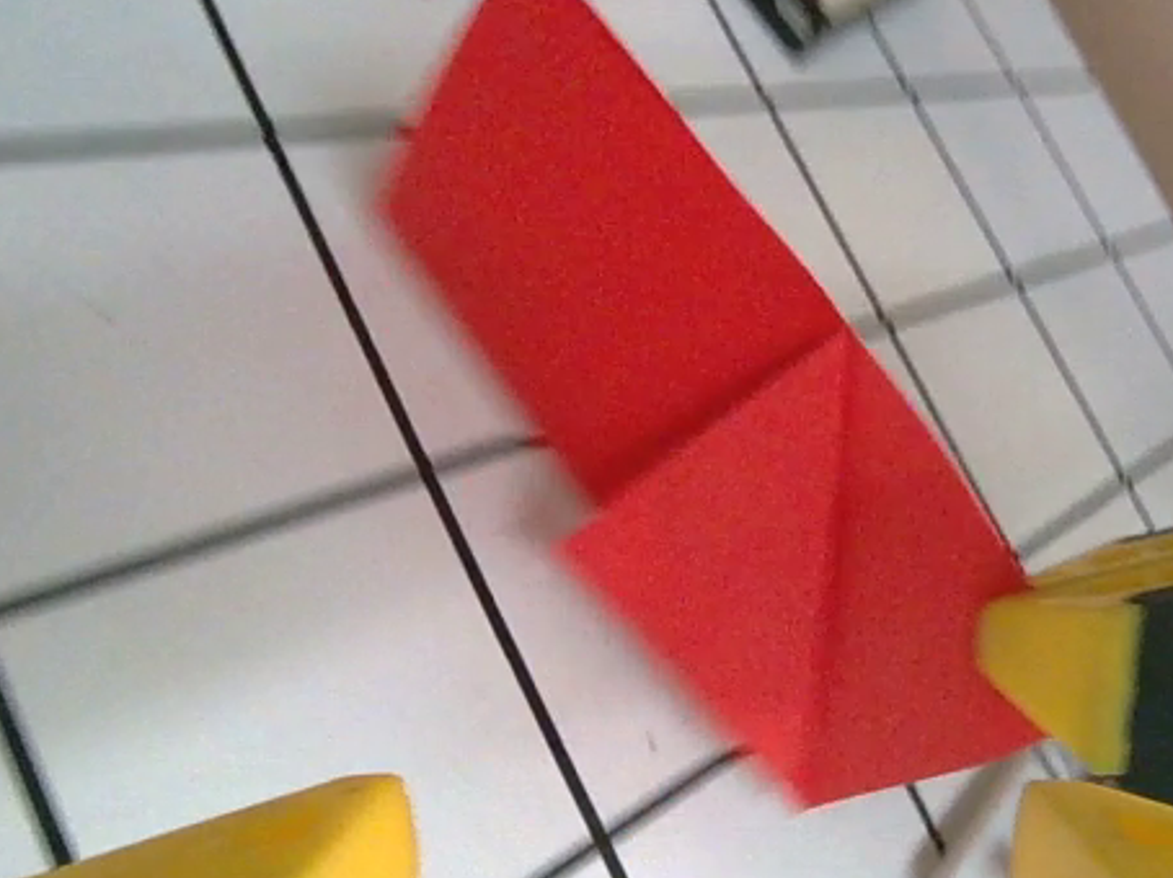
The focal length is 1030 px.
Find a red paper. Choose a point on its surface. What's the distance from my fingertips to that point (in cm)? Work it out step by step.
Where the fingertips would meet: at (710, 830), depth ≈ 9.4 cm
Red paper: at (789, 541), depth ≈ 23.1 cm
Ahead = object depth - fingertip depth = 23.1 - 9.4 = 13.7 cm
Right of the fingertips ≈ 2.0 cm
Down from the fingertips ≈ -1.6 cm
Distance = √(ahead² + right² + down²) = √(13.7² + 2.0² + (-1.6)²) = 13.9 cm
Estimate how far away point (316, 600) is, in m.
0.229
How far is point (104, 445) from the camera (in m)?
0.216
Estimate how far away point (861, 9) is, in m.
0.441
